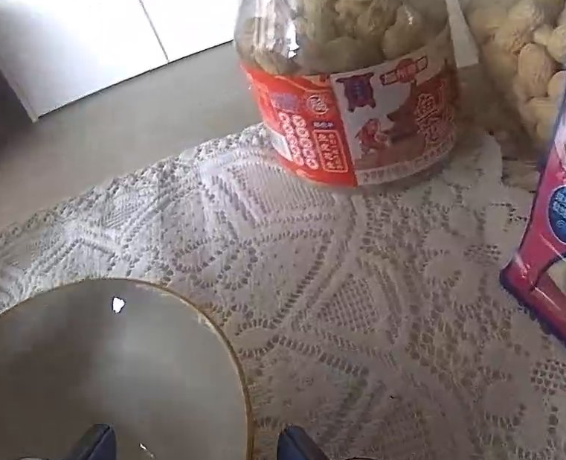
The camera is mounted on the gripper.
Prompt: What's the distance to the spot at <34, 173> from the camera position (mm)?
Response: 1317mm or so.

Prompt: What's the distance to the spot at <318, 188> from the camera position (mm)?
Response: 327mm or so.

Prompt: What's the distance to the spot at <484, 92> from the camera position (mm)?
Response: 327mm or so.

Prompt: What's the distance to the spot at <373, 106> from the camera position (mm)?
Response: 269mm or so.

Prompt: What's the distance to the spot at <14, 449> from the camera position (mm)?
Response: 183mm or so.

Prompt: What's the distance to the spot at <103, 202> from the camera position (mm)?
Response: 373mm or so.

